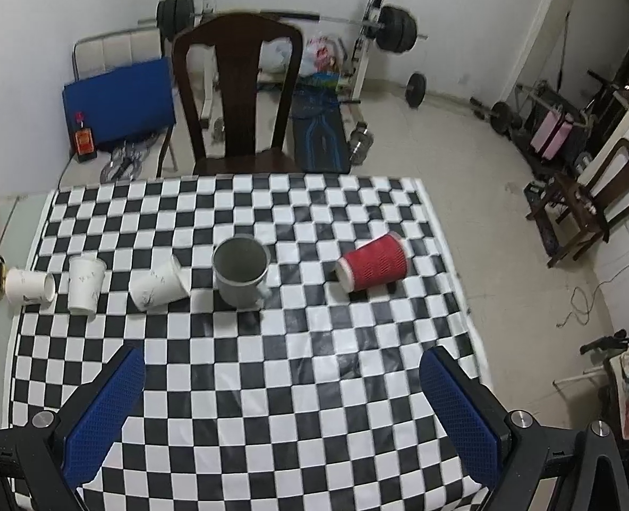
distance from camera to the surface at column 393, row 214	26.7 inches
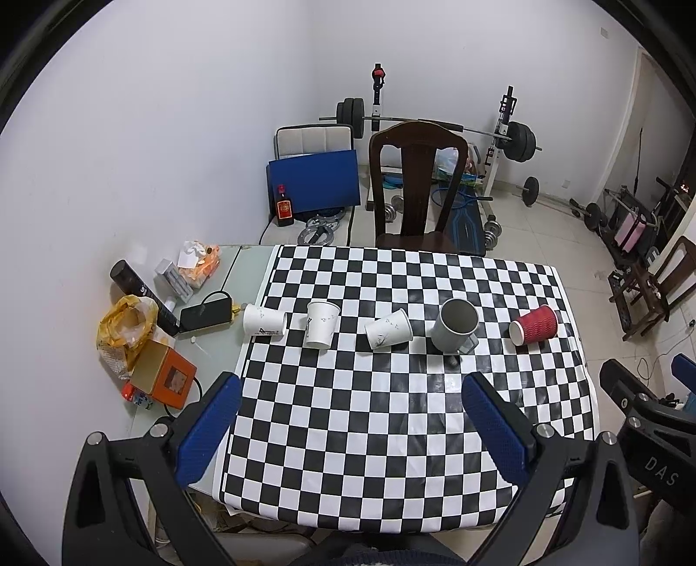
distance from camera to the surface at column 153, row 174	18.6 inches
